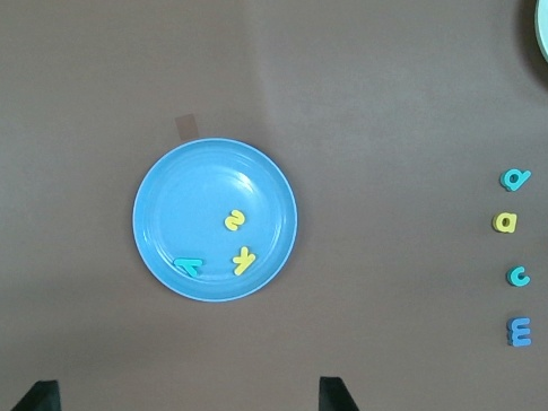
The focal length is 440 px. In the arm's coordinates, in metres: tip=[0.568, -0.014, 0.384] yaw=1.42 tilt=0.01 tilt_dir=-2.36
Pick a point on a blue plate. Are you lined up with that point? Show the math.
Blue plate: pixel (209, 177)
Going straight down, the gripper lands at: (213, 245)
Error right in the picture ~ -0.002 m
Error up in the picture ~ 0.084 m
Picture right, in the arm's axes = (cos(yaw), sin(yaw)) = (cos(1.42), sin(1.42)) = (0.150, 0.989)
Picture up, in the arm's axes = (-sin(yaw), cos(yaw)) = (-0.989, 0.150)
Move = error right * picture right + error up * picture up = -0.002 * (0.150, 0.989) + 0.084 * (-0.989, 0.150) = (-0.083, 0.011) m
New position = tip + move = (0.568, -0.014) + (-0.083, 0.011) = (0.485, -0.003) m
Length of the move = sqrt((-0.083)**2 + 0.011**2) = 0.084 m
Lined up (within 0.02 m)? 0.084 >= 0.02, so no
